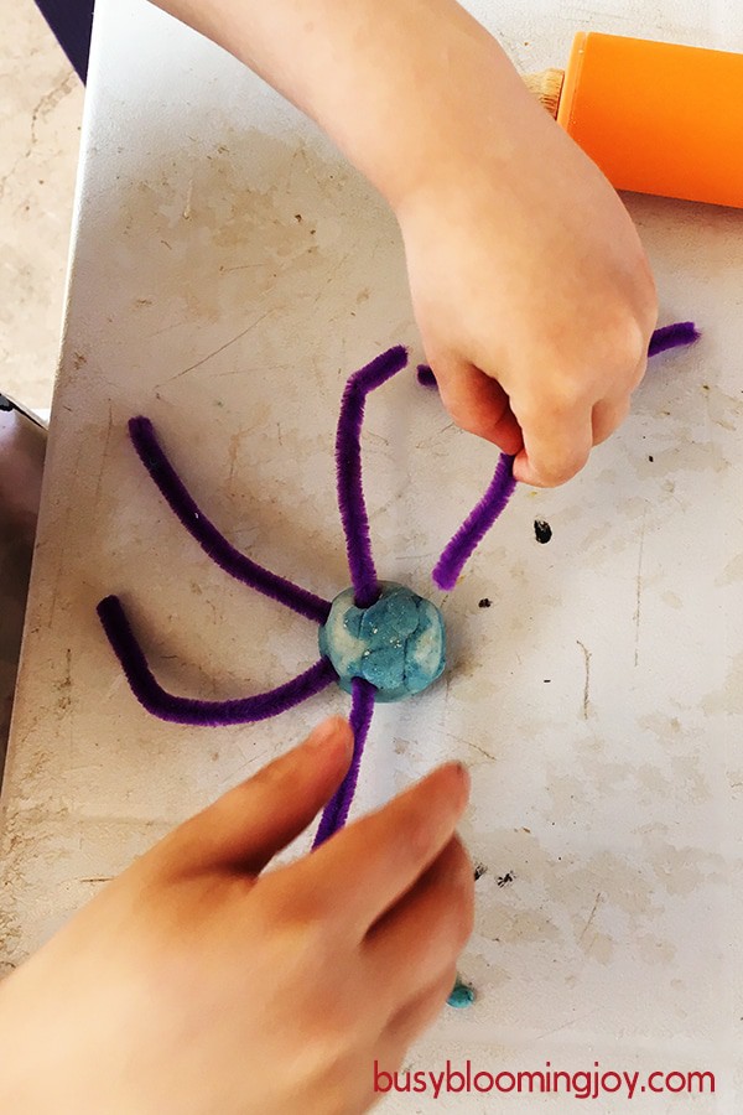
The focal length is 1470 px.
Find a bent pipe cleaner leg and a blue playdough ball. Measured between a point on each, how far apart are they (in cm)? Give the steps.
Bent pipe cleaner leg: pixel (507, 477), depth ≈ 37.7 cm
Blue playdough ball: pixel (385, 642), depth ≈ 35.7 cm
Offset across the image ≈ 5.1 cm
Depth offset = 37.7 - 35.7 = 2.0 cm
Total distance = √(offset across the image² + depth offset²) = √(5.1² + 2.0²) = 5.5 cm
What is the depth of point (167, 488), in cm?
38.4
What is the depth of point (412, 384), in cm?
39.1
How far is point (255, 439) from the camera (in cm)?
39.0
